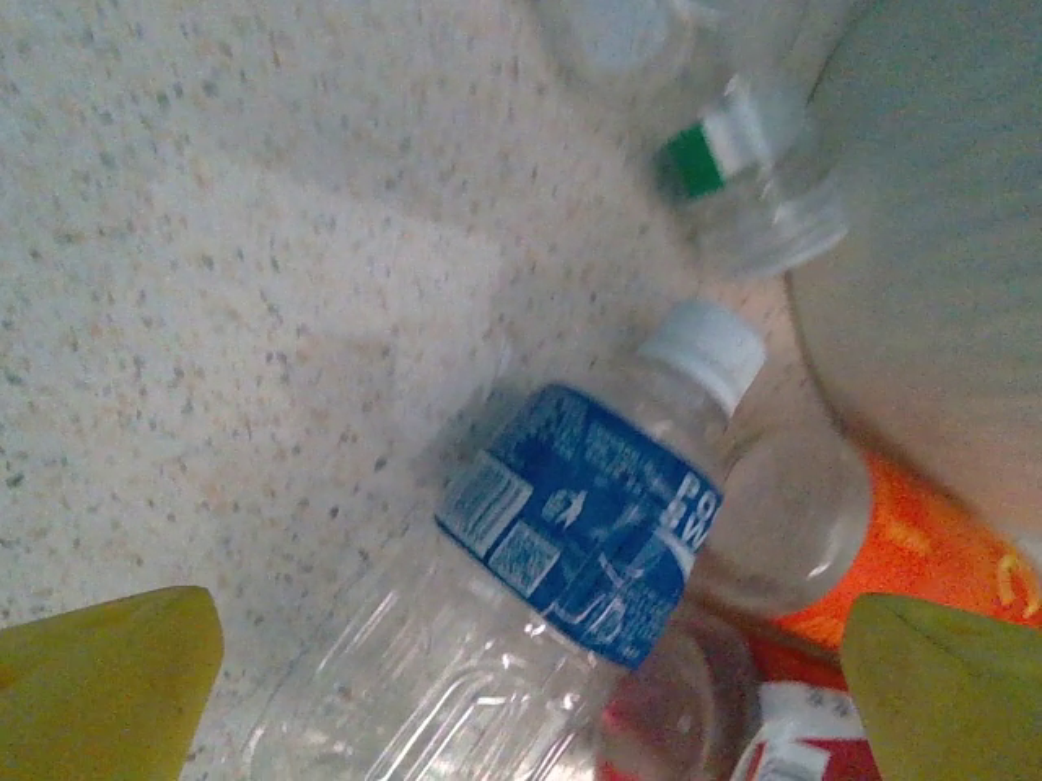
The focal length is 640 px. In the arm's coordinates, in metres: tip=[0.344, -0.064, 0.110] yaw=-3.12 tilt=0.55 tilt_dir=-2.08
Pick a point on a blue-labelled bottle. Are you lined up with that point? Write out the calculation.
Blue-labelled bottle: pixel (578, 521)
Spot straight below the gripper: (463, 542)
Offset right in the picture: about 0.024 m
Offset up in the picture: about 0.005 m
Picture right, in the arm's axes = (cos(yaw), sin(yaw)) = (cos(-3.12), sin(-3.12)) = (-1.000, -0.022)
Picture up, in the arm's axes = (-sin(yaw), cos(yaw)) = (0.022, -1.000)
Move = offset right * picture right + offset up * picture up = 0.024 * (-1.000, -0.022) + 0.005 * (0.022, -1.000) = (-0.024, -0.006) m
Goal = tip + move = (0.344, -0.064) + (-0.024, -0.006) = (0.320, -0.070) m
Length of the move = sqrt((-0.024)^2 + (-0.006)^2) = 0.025 m
Lined up (within 0.02 m)? 0.025 >= 0.02, so no
